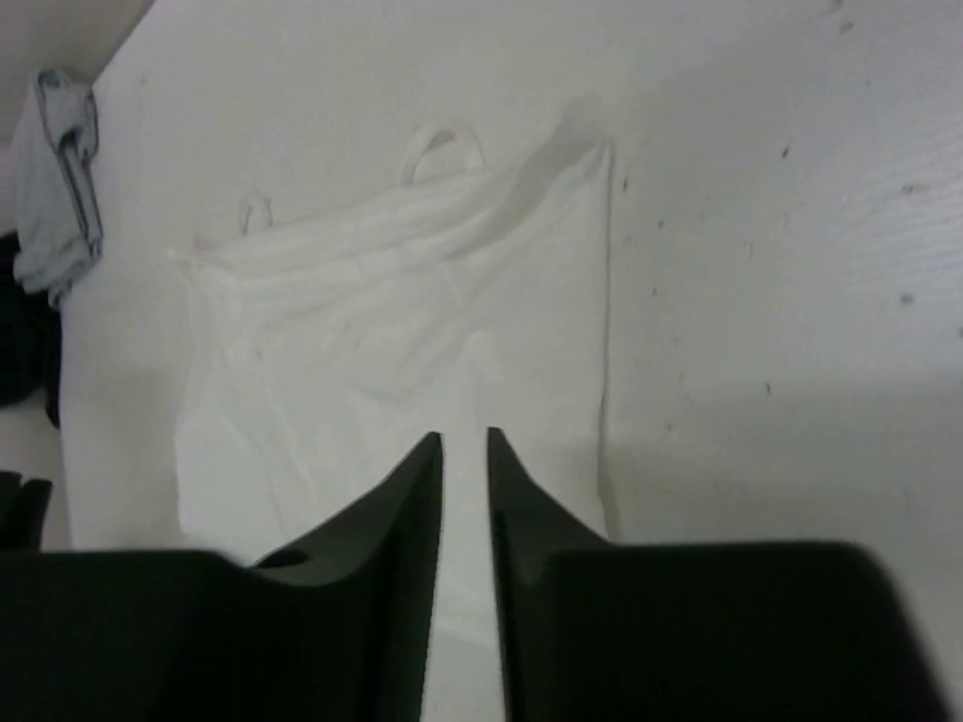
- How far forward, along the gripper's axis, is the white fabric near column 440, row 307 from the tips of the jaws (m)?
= 0.113
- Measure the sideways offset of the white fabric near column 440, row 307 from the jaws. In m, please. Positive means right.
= -0.014
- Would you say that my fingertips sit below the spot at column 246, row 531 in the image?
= no
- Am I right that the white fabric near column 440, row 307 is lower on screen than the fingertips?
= no
